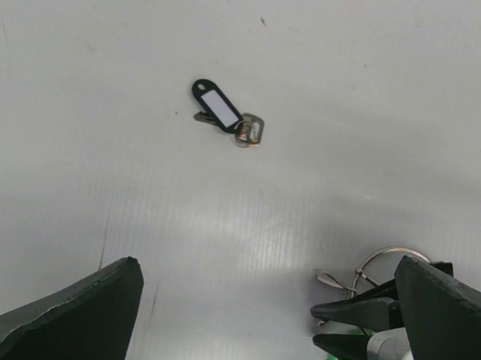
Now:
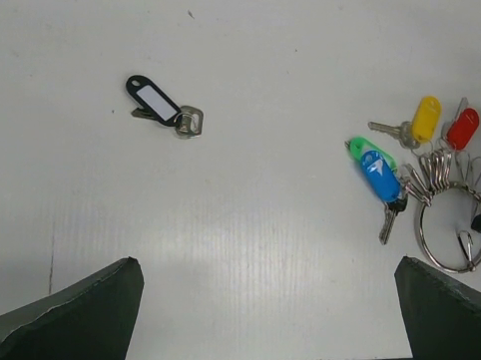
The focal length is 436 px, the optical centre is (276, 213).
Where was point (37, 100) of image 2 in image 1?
[106, 95]
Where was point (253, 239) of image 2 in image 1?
[300, 255]
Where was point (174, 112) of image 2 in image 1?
[235, 119]
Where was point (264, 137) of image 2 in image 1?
[323, 152]
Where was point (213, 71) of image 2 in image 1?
[279, 80]
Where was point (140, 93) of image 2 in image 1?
[204, 97]
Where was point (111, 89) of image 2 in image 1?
[177, 90]
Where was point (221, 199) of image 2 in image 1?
[271, 211]
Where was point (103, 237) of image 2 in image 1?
[153, 236]
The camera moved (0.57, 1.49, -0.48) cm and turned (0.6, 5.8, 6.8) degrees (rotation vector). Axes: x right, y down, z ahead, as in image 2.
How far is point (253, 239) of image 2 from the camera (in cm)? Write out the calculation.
Match in image 1: (300, 255)
Lens distortion: small
Corrected for the turn = (300, 255) rotated by (-0.6, -5.8, -6.8) degrees = (261, 259)
Disparity in y = 259 - 239 = 20 px
Pixels from centre = 259 - 213 = 46 px
Depth = (focal length × move down - pixels from centre × move ahead) / disparity = (436 × 1.49 - 46 × (-0.48)) / 20 = (649.64 - (-22.08)) / 20 = 671.72 / 20 = 33.6 cm
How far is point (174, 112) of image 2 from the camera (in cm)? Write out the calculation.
Match in image 1: (235, 119)
Lens distortion: small
Corrected for the turn = (235, 119) rotated by (-0.6, -5.8, -6.8) degrees = (179, 131)
Disparity in y = 131 - 112 = 19 px
Pixels from centre = 131 - 213 = -82 px
Depth = (focal length × move down - pixels from centre × move ahead) / disparity = (436 × 1.49 - (-82) × (-0.48)) / 19 = (649.64 - 39.36) / 19 = 610.28 / 19 = 32.1 cm
